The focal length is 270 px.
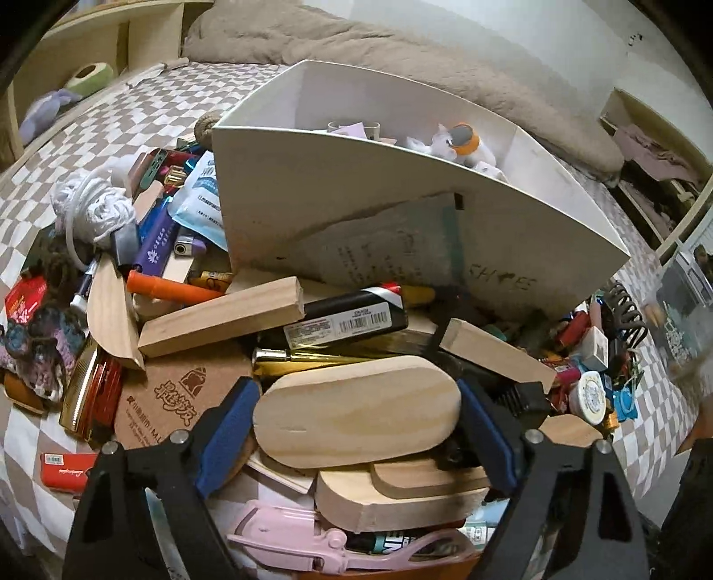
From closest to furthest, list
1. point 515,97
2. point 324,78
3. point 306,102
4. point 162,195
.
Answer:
point 162,195
point 324,78
point 306,102
point 515,97

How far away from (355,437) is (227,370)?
2.75 inches

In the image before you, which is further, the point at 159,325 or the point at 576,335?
the point at 576,335

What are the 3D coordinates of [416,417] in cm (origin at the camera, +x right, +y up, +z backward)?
(2.5, -4.4, -9.9)

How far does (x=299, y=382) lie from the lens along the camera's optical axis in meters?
0.100

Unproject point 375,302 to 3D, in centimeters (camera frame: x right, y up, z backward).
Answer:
(1.0, 0.2, -12.7)

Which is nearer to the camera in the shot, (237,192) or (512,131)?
(237,192)

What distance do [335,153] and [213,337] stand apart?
0.099 metres

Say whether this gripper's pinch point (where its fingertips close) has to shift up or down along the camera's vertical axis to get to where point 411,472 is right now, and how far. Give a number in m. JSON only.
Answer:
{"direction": "down", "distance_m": 0.036}

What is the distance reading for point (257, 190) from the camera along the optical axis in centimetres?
11.5

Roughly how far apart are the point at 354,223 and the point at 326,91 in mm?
262

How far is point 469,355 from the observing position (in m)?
0.130

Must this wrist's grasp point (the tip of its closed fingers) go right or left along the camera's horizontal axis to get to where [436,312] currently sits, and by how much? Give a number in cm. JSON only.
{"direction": "right", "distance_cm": 5.0}

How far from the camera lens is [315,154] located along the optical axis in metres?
0.101

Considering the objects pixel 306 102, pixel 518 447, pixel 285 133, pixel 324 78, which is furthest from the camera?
pixel 306 102

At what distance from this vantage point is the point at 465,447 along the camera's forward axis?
97 mm

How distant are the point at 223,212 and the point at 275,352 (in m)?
0.077

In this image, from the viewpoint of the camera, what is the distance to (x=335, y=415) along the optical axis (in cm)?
9.8

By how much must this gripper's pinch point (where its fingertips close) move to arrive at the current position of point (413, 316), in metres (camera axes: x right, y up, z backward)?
(0.034, 0.028, -0.024)

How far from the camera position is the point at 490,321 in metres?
0.198

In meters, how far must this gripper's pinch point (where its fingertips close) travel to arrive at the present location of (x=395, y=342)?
0.032

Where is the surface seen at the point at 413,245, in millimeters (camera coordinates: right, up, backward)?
(31, 31, -139)

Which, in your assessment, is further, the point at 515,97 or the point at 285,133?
the point at 515,97

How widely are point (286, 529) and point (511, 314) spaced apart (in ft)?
0.728

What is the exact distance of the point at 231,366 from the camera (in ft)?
0.406

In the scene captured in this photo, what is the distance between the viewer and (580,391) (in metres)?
0.166

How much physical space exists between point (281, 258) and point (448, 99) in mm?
310
